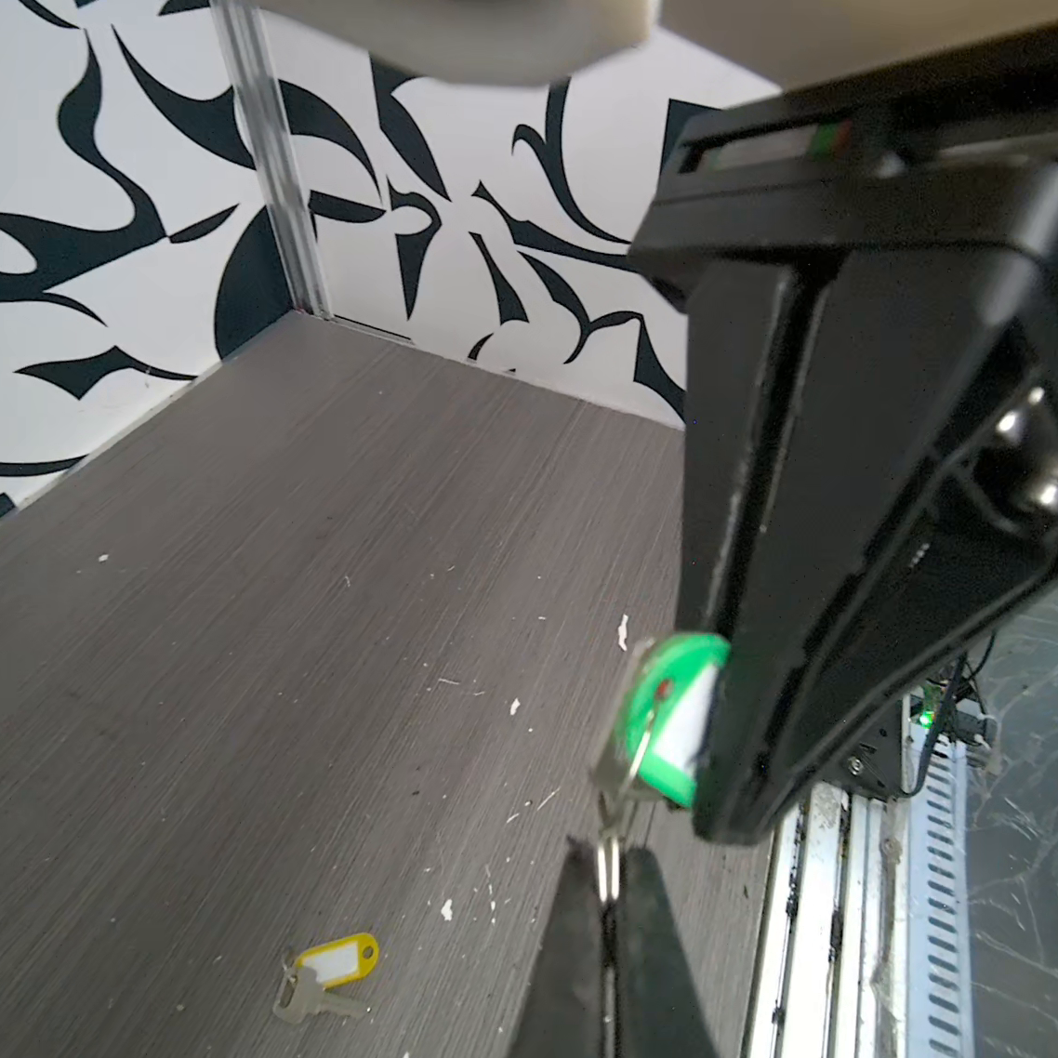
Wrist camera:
Direction in the image for moving the yellow key tag seen at (344,958) to the green key tag seen at (667,707)? Answer up or down. up
To reach the green key tag seen at (667,707), which is stationary, would the yellow key tag seen at (344,958) move closer to the camera or farther from the camera? closer
Across the image, toward the yellow key tag seen at (344,958), which way does the green key tag seen at (667,707) need to go? Left or right? left
